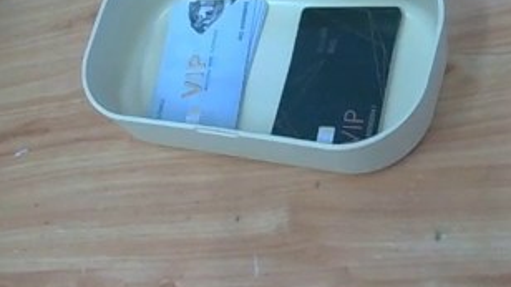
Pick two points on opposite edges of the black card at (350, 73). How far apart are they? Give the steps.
Actual size ≈ 5.3 cm
Opposite edges: (291, 62), (387, 81)
Size in pixels = √((387 - 291)² + (81 - 62)²) = 98 px
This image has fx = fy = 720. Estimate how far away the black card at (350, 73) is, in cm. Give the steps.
Distance from the camera = focal length × actual size / size in pixels = 720 × 5.3 / 98 = 38.9 cm
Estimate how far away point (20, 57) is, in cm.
47.9
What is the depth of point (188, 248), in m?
0.39
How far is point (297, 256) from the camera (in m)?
0.36
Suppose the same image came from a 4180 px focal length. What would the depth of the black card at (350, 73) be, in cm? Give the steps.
Distance from the camera = focal length × actual size / size in pixels = 4180 × 5.3 / 98 = 226.1 cm
